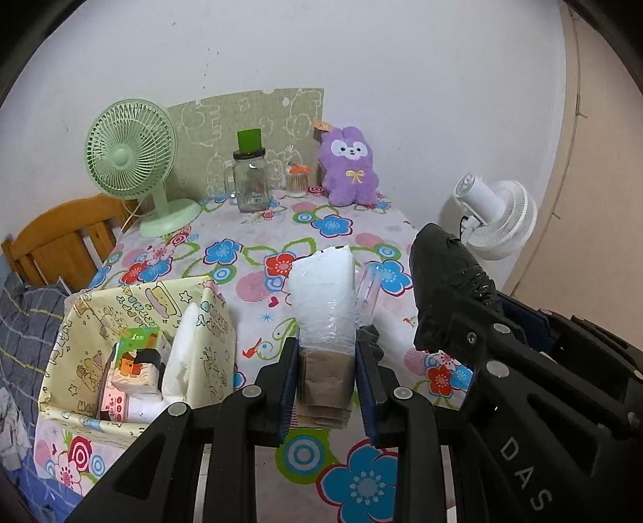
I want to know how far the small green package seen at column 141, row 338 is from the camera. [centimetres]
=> 20.5
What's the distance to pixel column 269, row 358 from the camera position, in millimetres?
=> 268
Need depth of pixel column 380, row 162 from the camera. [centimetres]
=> 65.6
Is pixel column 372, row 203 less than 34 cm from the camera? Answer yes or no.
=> no
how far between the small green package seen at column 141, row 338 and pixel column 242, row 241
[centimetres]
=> 27.9
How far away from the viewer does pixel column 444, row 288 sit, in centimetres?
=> 11.2
